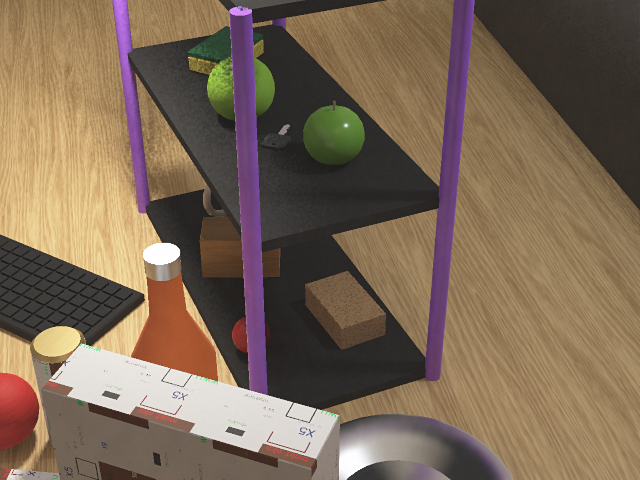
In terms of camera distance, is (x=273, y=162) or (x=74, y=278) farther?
(x=74, y=278)

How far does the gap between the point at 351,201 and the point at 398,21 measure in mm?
1023

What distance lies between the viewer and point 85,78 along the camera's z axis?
1.77 meters

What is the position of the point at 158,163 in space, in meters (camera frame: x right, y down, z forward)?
(-0.241, -0.114, 1.543)

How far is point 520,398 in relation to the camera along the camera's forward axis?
1.14 metres

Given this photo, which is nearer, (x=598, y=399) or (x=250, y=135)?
(x=250, y=135)

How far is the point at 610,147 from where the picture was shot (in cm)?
150.3

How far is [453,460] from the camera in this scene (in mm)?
1052

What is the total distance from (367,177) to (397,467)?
296 mm

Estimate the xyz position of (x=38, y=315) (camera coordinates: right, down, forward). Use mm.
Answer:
(-334, 90, 1229)

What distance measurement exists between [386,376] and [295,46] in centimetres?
44.0

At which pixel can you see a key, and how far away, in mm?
(277, 140), 1110 mm

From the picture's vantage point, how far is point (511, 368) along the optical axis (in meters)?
1.18

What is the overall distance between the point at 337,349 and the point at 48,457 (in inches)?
13.27

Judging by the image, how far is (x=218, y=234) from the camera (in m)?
1.27

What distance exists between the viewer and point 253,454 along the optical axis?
694 millimetres

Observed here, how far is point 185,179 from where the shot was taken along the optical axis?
4.942 ft

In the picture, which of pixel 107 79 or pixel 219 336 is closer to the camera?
pixel 219 336
